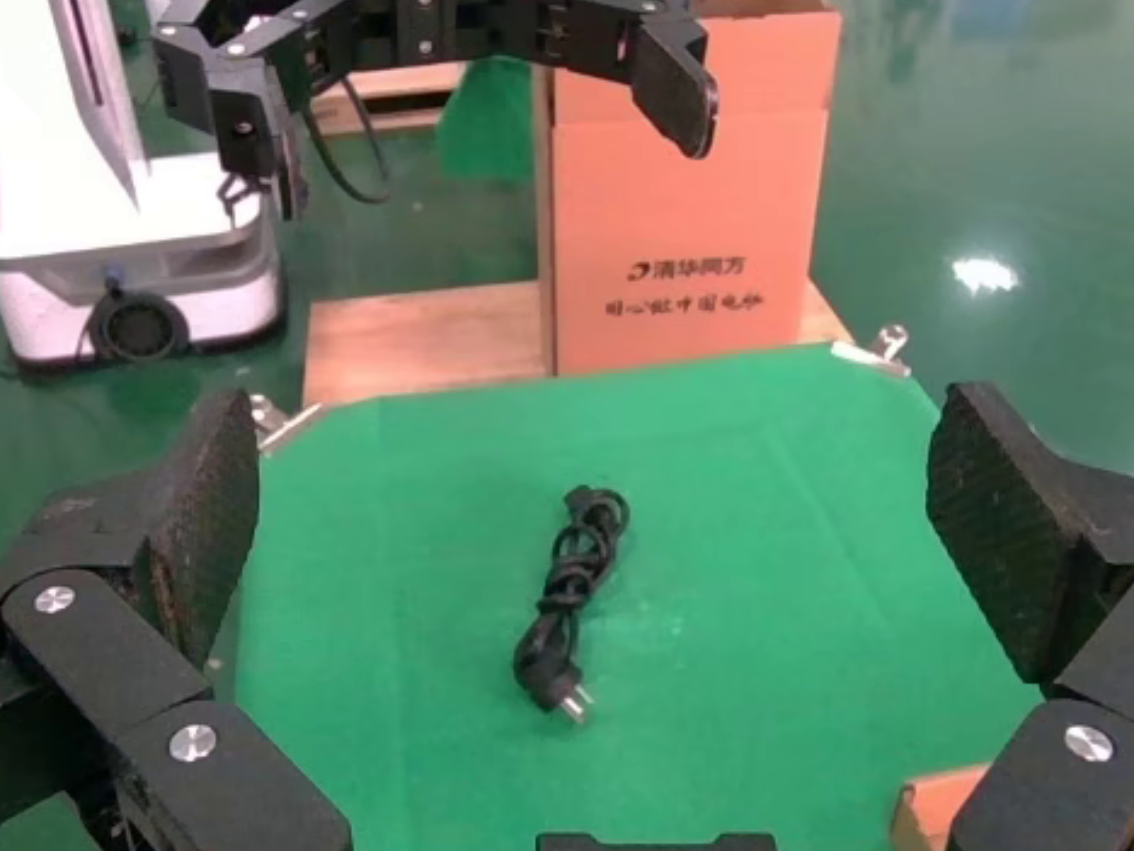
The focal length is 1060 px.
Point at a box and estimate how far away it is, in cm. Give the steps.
Position in the image: (672, 231)
Edges: (539, 171), (822, 160)
Apparent size = √((822 - 539)² + (171 - 160)²) = 283 px
Physical size ≈ 41.5 cm
Depth = focal length × physical size / apparent size = 1060 × 41.5 / 283 = 155.4 cm
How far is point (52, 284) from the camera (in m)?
2.19
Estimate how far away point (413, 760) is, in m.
0.65
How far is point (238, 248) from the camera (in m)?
2.28
